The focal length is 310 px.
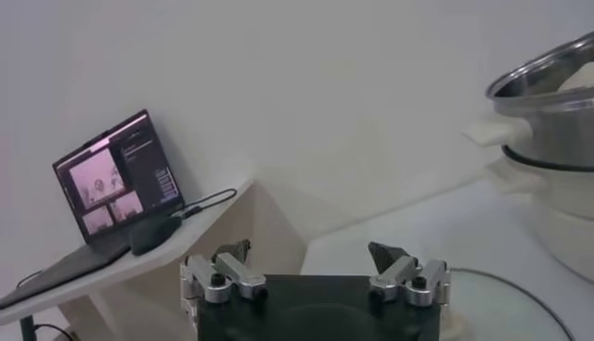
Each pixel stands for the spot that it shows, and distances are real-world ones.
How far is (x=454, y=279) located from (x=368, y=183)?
295mm

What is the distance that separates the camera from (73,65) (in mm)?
734

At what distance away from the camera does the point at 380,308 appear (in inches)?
5.51

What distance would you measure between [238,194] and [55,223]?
0.645 meters

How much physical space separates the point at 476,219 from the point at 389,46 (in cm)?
36.0

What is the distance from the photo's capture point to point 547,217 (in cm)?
33.8

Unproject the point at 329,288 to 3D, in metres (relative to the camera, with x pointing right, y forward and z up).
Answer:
(0.016, 0.157, -0.060)

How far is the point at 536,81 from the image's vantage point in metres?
0.391

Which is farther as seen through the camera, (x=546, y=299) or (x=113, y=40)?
(x=113, y=40)

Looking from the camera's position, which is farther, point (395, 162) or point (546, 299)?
point (395, 162)

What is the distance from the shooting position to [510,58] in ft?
1.862

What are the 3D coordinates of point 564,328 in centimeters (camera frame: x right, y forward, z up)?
(26.1, 29.7, -15.4)

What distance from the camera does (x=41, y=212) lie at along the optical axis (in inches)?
34.62

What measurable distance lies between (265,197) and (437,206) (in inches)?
14.99

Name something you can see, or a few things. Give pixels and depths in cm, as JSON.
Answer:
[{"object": "laptop", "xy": [116, 182], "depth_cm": 77.0}]

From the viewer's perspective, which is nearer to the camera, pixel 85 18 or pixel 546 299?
pixel 546 299

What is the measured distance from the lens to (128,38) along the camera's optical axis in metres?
0.691

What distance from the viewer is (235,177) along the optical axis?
2.421 feet
